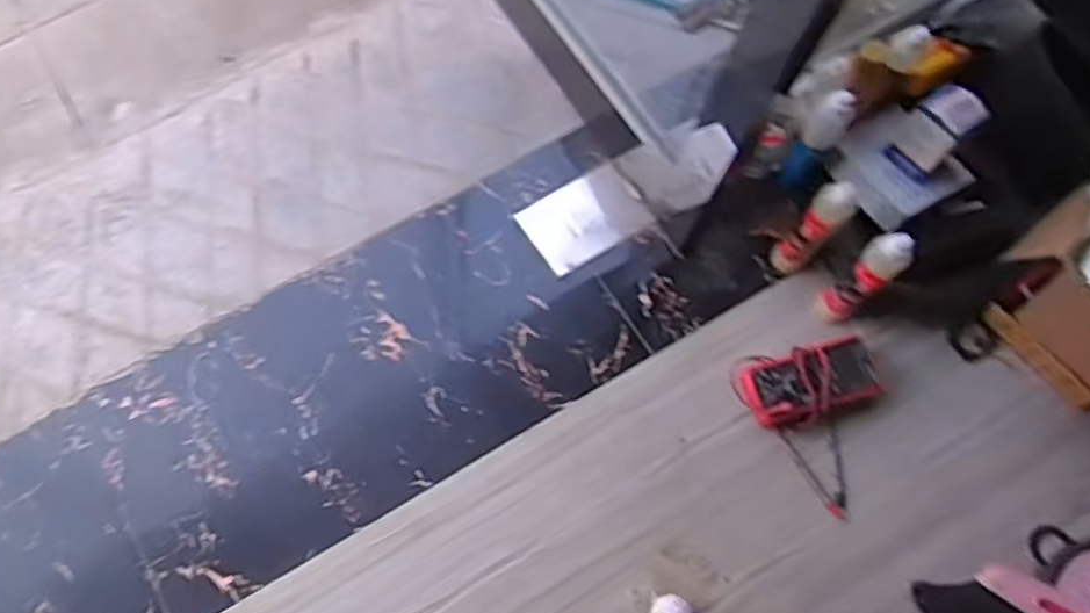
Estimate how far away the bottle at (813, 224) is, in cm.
129.4
